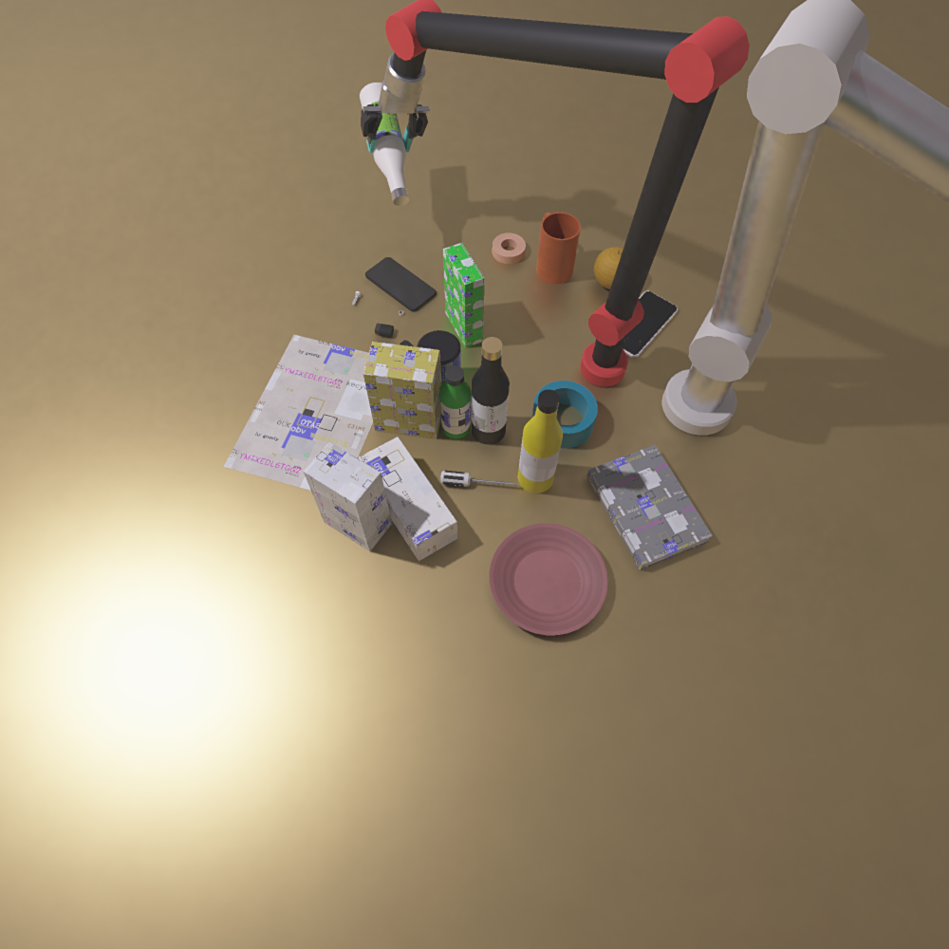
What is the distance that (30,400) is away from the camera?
1.28 meters

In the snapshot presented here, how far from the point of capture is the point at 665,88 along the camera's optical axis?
173.0 cm

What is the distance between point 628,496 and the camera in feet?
3.85

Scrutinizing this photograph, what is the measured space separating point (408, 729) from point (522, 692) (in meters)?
0.17

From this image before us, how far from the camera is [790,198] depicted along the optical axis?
2.858 feet

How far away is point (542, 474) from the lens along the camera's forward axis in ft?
3.75

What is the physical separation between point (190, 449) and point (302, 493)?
8.55 inches

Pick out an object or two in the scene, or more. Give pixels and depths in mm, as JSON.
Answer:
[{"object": "box", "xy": [412, 500], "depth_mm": 1121}]

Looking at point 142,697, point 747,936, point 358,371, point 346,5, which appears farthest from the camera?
point 346,5

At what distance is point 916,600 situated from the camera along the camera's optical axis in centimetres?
111.6

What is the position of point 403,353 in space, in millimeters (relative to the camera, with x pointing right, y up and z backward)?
(-111, 189, -1135)

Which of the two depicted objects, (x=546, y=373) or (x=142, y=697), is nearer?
(x=142, y=697)

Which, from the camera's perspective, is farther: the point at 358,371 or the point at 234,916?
the point at 358,371

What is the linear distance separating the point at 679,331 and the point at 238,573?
2.946ft

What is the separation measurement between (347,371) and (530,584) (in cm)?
51.8

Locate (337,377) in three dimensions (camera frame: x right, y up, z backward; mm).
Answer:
(-248, 176, -1313)

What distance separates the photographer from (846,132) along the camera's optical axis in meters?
0.79

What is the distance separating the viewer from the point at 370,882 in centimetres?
92.9
